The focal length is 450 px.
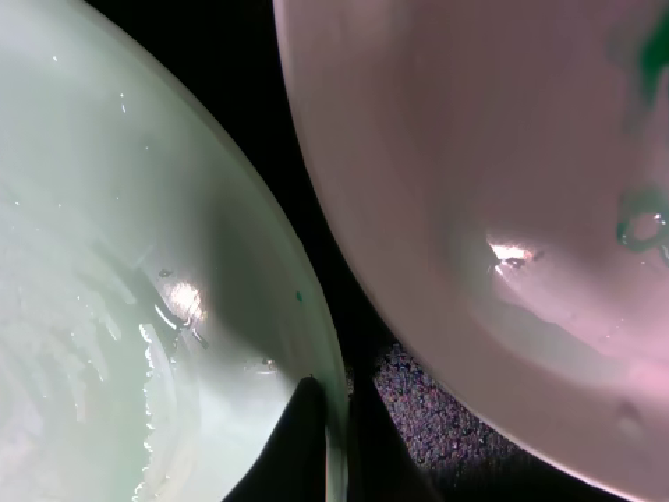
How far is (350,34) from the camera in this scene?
0.072 meters

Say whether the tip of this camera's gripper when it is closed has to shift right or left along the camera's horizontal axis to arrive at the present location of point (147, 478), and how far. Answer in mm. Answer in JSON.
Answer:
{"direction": "left", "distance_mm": 45}

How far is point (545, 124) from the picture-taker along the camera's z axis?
78mm

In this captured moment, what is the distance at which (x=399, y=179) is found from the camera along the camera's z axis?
8.1 centimetres

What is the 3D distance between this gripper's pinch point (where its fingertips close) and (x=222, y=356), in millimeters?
26

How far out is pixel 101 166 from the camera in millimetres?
84

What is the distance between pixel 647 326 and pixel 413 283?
0.050m

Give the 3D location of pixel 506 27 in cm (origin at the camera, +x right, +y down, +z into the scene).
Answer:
(2.8, -3.6, 7.3)

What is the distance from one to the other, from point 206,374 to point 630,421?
3.65 inches

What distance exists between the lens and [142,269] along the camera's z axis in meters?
0.091

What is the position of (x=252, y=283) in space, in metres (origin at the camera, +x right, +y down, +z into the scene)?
(-0.016, 0.007, 0.091)

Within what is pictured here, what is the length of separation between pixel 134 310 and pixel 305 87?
5.8cm

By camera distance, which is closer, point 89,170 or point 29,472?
point 89,170

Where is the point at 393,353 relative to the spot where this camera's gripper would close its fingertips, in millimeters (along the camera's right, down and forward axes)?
(15, -11, 9)

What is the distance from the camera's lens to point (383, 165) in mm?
80

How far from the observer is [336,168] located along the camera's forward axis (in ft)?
0.260

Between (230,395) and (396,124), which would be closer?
(396,124)

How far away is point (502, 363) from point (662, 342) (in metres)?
0.034

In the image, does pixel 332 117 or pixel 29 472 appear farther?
pixel 29 472

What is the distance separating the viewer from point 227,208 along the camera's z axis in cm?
8.5

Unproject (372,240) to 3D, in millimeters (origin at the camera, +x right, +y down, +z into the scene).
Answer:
(7, -2, 84)

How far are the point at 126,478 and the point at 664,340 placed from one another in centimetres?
12.6

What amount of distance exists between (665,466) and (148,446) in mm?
116

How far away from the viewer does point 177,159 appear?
0.271 feet
